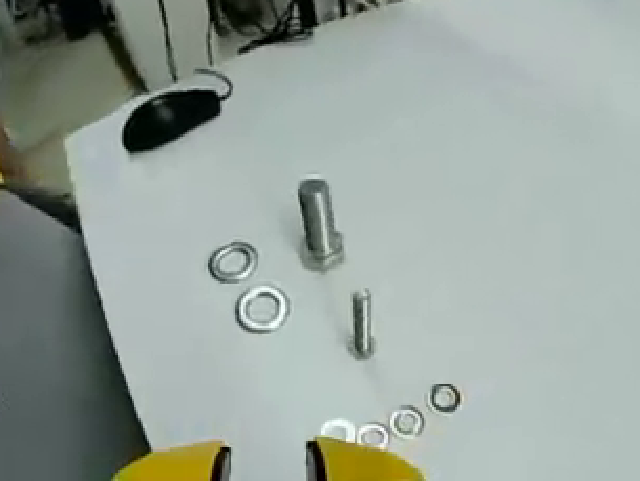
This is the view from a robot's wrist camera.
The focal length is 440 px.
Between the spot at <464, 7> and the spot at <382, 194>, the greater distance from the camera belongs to the spot at <464, 7>.
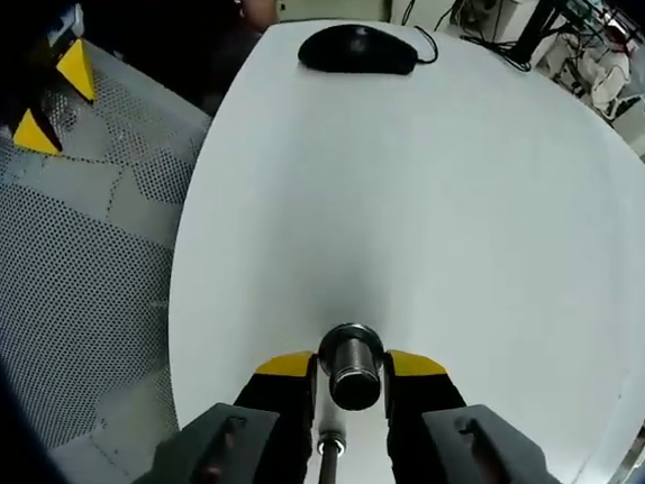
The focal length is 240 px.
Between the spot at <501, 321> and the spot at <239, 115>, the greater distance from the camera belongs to the spot at <239, 115>.
